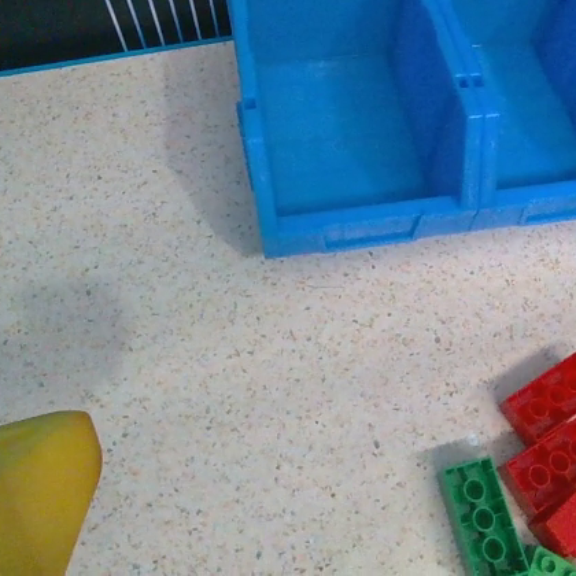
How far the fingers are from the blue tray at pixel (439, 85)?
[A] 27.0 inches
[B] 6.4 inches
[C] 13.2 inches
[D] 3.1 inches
C

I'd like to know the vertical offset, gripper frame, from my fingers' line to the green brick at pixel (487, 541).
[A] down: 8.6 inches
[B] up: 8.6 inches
A

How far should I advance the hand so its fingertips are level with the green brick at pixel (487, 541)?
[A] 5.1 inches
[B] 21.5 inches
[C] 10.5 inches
A

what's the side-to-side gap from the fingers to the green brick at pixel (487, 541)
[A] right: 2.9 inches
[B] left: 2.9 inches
A

